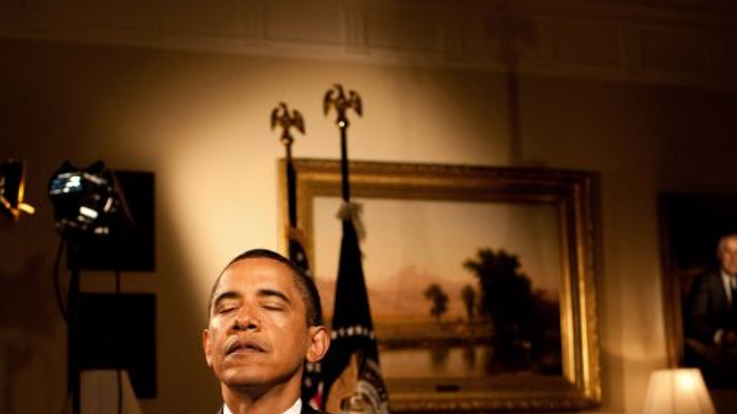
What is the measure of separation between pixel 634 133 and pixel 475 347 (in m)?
1.77

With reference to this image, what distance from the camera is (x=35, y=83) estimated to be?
18.7 ft

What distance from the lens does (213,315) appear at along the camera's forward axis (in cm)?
175

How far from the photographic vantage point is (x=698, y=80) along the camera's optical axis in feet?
23.7

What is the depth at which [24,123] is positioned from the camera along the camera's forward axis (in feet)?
18.5

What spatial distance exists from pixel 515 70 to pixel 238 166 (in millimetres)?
1853

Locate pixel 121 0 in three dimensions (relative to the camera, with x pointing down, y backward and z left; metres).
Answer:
(-1.13, -5.99, 1.35)

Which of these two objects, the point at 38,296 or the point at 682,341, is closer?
the point at 38,296

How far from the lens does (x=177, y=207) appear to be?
5826 mm

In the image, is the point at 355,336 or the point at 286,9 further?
the point at 286,9

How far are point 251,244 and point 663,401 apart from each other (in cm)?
243

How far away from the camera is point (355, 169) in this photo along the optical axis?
6179 millimetres

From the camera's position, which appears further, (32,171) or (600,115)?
(600,115)

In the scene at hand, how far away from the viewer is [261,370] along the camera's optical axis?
170cm

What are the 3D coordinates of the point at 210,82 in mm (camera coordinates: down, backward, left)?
(-690, -6081, 873)

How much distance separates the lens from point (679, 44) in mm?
7221

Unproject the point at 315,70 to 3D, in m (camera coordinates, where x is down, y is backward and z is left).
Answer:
(-0.78, -6.33, 0.30)

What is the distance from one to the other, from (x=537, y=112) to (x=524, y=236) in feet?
2.58

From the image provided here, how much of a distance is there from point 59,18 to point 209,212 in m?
1.32

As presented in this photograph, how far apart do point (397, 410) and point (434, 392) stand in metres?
0.24

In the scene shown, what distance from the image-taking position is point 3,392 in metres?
5.28
